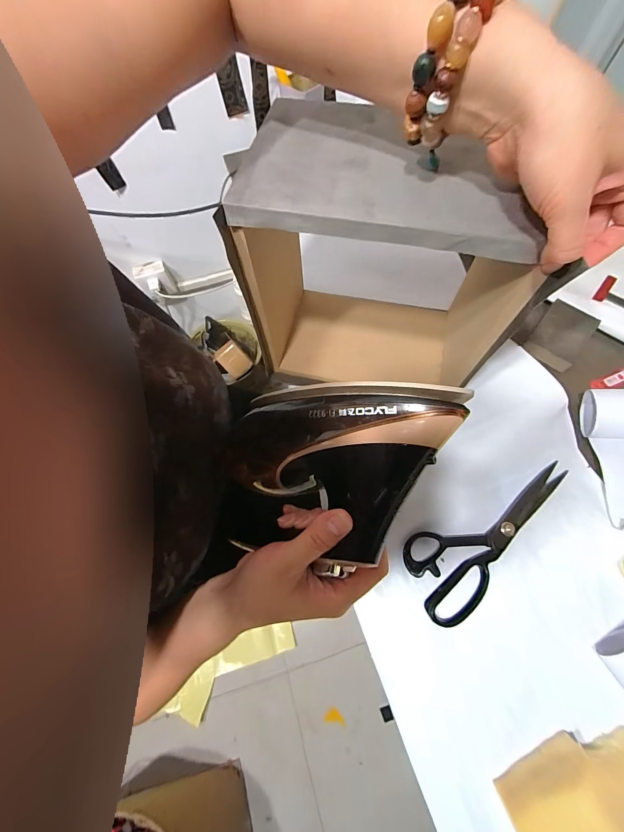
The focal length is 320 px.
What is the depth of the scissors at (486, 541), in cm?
38.2
